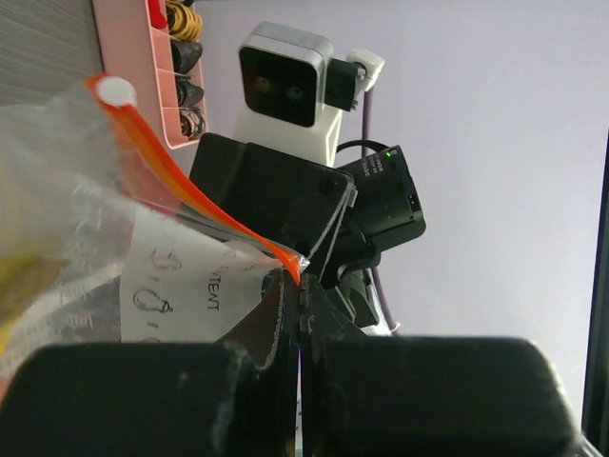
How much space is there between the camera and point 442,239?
81.6cm

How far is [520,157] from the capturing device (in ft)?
2.529

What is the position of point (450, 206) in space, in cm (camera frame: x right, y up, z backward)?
(31.1, 5.2, -79.9)

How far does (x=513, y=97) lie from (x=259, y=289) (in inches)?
31.36

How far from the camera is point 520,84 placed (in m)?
0.741

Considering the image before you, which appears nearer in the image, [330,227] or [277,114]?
[330,227]

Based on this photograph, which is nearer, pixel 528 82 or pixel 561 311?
pixel 528 82

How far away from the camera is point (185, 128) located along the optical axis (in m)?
0.689

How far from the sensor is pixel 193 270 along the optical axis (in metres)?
0.148

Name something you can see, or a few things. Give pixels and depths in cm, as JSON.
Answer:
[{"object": "small green light", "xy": [389, 153], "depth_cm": 25.6}]

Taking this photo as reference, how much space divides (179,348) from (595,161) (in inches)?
37.99

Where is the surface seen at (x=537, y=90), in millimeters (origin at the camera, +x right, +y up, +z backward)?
(466, 280, -742)

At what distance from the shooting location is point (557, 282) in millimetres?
823

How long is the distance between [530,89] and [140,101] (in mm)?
730

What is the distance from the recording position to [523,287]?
82.9 centimetres

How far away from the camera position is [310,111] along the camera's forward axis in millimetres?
193

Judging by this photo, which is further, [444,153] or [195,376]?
[444,153]

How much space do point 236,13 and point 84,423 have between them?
33.35 inches
